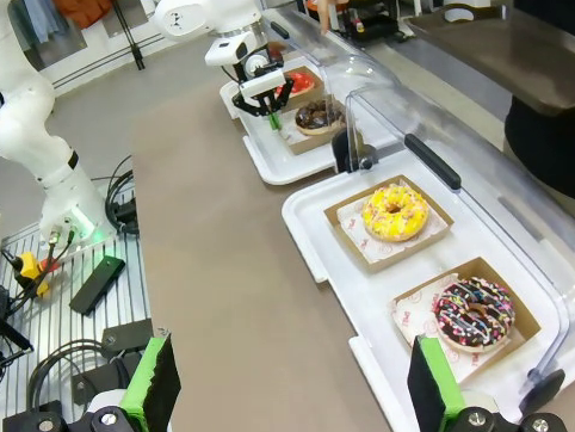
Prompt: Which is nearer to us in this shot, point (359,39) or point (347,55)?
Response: Point (347,55).

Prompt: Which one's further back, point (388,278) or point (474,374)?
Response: Point (388,278).

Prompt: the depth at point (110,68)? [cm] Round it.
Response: 379 centimeters.

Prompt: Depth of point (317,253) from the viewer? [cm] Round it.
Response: 61 centimeters.

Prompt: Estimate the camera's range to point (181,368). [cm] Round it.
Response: 53 centimeters.

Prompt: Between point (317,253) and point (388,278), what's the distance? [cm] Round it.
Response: 11 centimeters.

